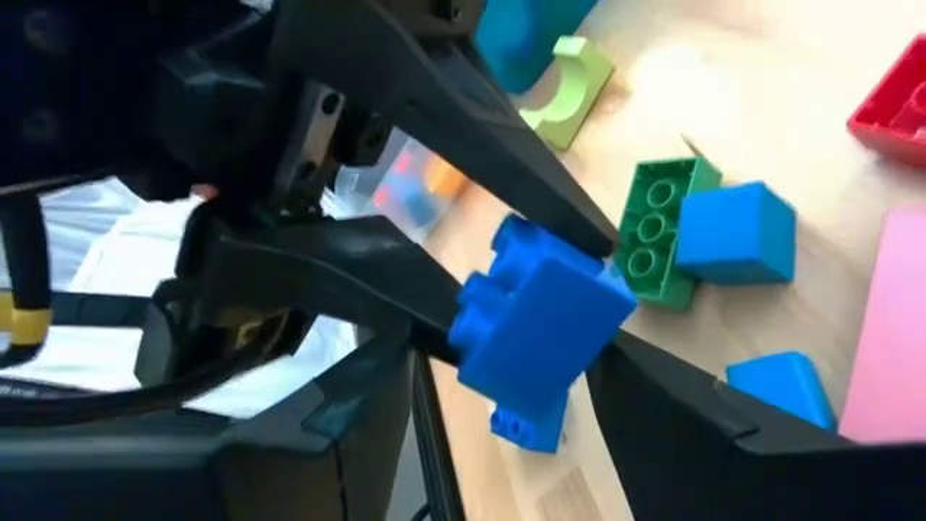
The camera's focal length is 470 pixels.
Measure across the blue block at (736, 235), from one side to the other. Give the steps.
Actual size ≈ 3.8 cm
Opposite edges: (736, 187), (736, 284)
Size in the image = 284 - 187 = 97 px
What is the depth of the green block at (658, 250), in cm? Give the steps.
Actual size ≈ 6.4 cm
Opposite edges: (646, 301), (680, 159)
Size in the image = √((680 - 646)² + (301 - 159)²) = 146 px
Depth = focal length × actual size / size in the image = 470 × 6.4 / 146 = 20.6 cm
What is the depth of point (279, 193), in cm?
13.0
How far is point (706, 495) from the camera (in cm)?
6.7
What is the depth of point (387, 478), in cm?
8.1
